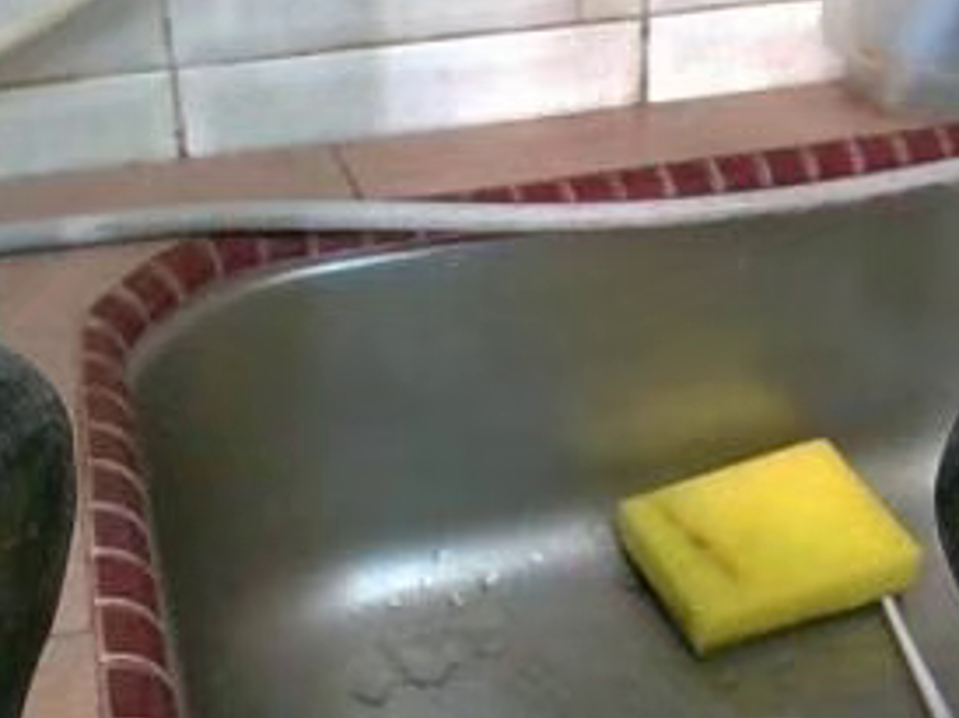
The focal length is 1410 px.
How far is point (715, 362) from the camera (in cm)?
53.9
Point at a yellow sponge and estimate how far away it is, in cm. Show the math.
Pixel: (764, 544)
Edges: (653, 581), (883, 507)
Span in pixels = sqrt((883 - 653)**2 + (581 - 507)**2) = 242 px
Real span ~ 9.6 cm
Depth = focal length * real span / span in pixels = 1410 * 9.6 / 242 = 55.9 cm
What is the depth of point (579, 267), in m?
0.507
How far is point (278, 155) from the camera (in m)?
0.543
